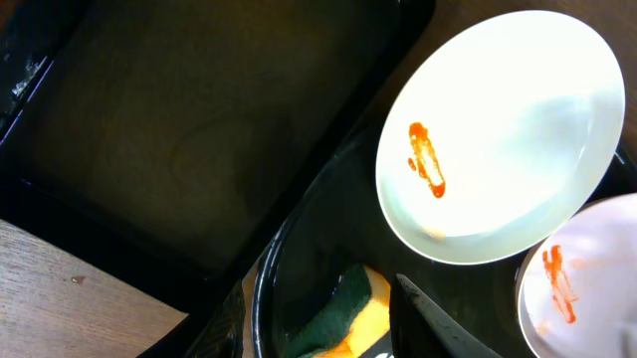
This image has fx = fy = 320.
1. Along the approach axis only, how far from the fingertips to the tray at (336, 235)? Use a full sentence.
In the gripper's forward direction, the gap from the tips to the tray at (336, 235) measures 14.6 centimeters.
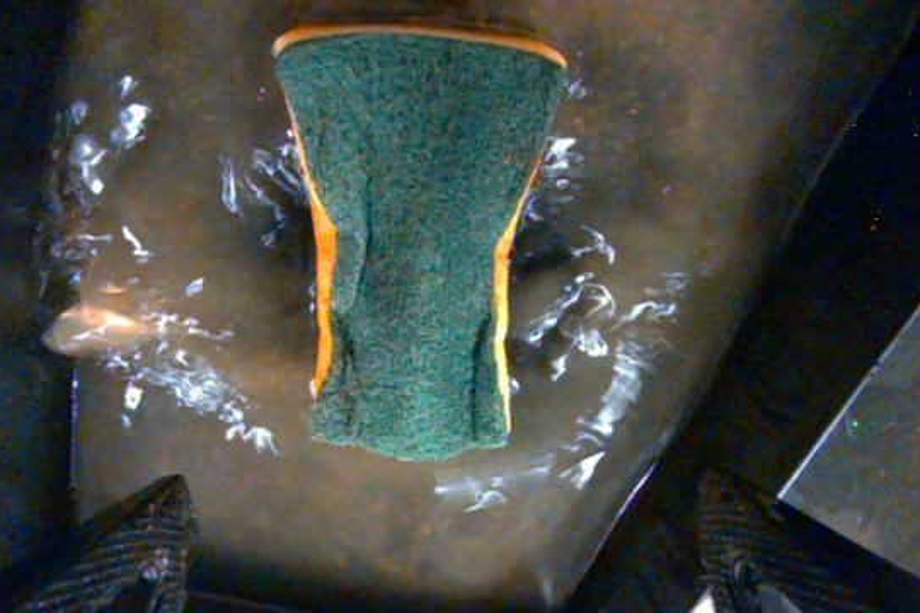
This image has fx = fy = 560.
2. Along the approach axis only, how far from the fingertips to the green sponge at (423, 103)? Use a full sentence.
In the gripper's forward direction, the gap from the tips to the green sponge at (423, 103) measures 3.7 centimeters.
